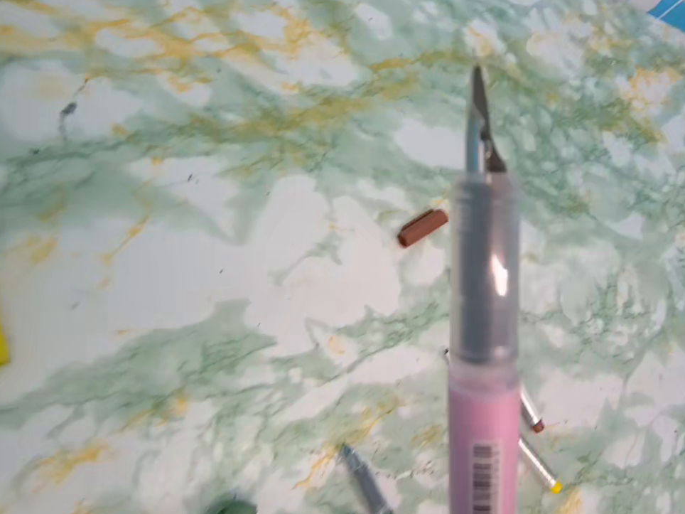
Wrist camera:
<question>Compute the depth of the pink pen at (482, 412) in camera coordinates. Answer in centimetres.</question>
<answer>About 6.9 centimetres.</answer>
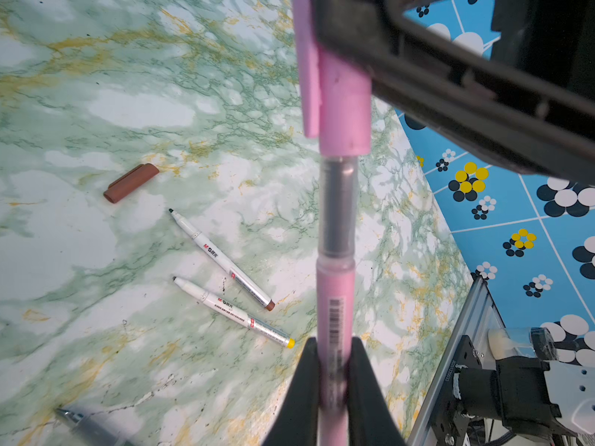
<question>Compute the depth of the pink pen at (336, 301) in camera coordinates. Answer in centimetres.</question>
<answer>About 7.3 centimetres.</answer>
